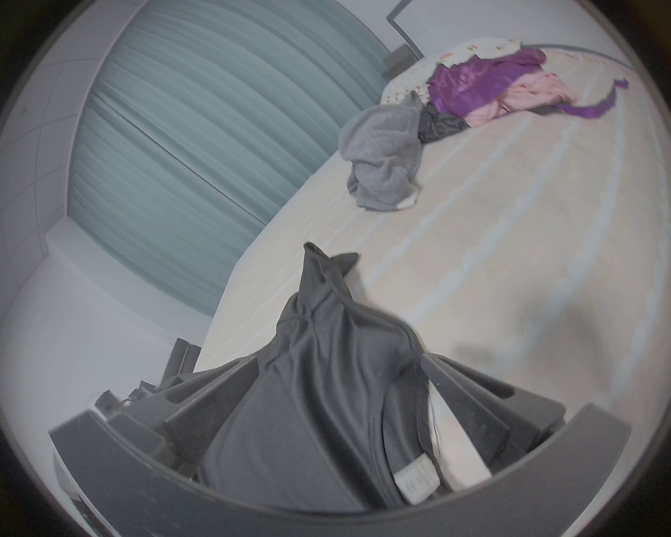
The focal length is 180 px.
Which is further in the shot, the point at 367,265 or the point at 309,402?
the point at 367,265

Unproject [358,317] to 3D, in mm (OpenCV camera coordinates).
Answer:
(24, 50, 181)

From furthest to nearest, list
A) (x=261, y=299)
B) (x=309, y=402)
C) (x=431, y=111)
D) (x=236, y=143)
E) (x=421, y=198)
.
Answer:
1. (x=236, y=143)
2. (x=261, y=299)
3. (x=431, y=111)
4. (x=421, y=198)
5. (x=309, y=402)

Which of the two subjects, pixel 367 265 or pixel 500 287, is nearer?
pixel 500 287

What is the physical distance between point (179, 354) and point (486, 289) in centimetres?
254.5

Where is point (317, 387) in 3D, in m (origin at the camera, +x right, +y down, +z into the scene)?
(-0.020, 0.132, 0.179)

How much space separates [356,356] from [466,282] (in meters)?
0.123

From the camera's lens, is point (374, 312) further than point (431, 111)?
No

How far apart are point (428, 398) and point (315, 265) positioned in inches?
7.26

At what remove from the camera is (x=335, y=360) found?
0.183 m

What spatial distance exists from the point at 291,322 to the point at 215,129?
1.539m

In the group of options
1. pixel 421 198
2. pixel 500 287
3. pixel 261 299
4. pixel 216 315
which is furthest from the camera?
pixel 216 315

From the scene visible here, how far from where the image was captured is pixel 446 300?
0.140 meters

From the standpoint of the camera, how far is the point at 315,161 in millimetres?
1268

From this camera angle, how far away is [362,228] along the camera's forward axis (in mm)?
295

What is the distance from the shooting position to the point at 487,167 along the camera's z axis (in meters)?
0.167

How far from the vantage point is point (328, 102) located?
3.320 feet

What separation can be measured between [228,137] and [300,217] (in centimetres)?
110.5

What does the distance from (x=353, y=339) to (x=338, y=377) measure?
1.69 inches

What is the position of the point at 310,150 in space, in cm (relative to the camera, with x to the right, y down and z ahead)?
(-18.5, -88.3, 121.4)

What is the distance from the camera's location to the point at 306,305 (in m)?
0.257

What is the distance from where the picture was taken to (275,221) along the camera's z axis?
100.7cm

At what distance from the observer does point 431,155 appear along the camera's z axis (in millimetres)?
267
